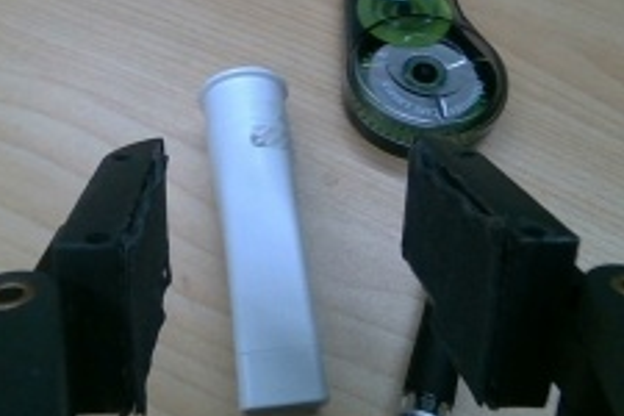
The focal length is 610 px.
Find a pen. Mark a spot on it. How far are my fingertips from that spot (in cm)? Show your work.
Where the fingertips would meet: pixel (285, 176), depth ≈ 11.2 cm
Pen: pixel (431, 378), depth ≈ 13.9 cm
Forward = object depth - fingertip depth = 13.9 - 11.2 = 2.7 cm
Right of the fingertips ≈ 3.6 cm
Down from the fingertips ≈ 4.9 cm
Total distance = √(forward² + right² + down²) = √(2.7² + 3.6² + 4.9²) = 6.7 cm
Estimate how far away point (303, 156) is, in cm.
18.5
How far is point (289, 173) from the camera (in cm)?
15.8
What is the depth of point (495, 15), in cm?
21.4
